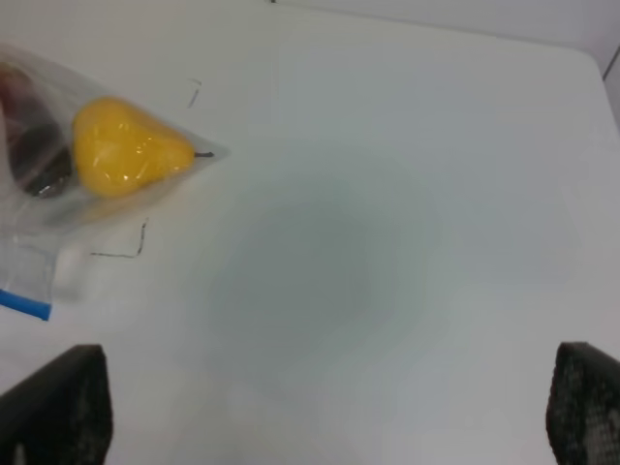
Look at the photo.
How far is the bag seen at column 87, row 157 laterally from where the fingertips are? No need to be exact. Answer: The off-center distance of the bag from the gripper centerline is 0.17 m to the left.
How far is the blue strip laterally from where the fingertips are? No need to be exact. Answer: The off-center distance of the blue strip from the gripper centerline is 0.19 m to the left.
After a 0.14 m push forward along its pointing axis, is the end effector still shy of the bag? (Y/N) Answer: Y
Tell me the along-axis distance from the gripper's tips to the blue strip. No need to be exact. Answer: Depth-wise, along the approach, the blue strip lies in front of the fingers by 0.25 m.
